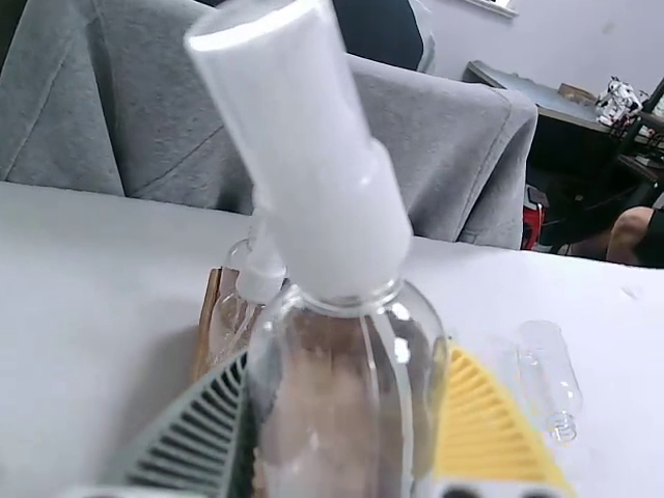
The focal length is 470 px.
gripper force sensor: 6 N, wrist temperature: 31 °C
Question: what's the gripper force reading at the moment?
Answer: the gripper force sensor reads 6 N.

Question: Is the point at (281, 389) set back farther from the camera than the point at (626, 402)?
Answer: no

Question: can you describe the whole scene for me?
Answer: there's a white tabletop with a few clear containers and a brown, wooden-looking box or tray on it, and a dark green and a yellow gripper finger reaching in from the bottom. grey fabric runs along the far side of the table. behind it there's a dark desk with some stuff on top, and part of a person shows at the right edge.

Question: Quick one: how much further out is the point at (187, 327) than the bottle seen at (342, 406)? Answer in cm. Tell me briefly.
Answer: It's 26 cm farther away.

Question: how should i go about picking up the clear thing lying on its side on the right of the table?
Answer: grip it gently around the middle of its body, since it looks smooth and could roll away.

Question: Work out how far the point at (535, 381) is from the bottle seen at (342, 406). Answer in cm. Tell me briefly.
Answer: Best guess: 37 cm.

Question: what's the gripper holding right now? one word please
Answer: bottle

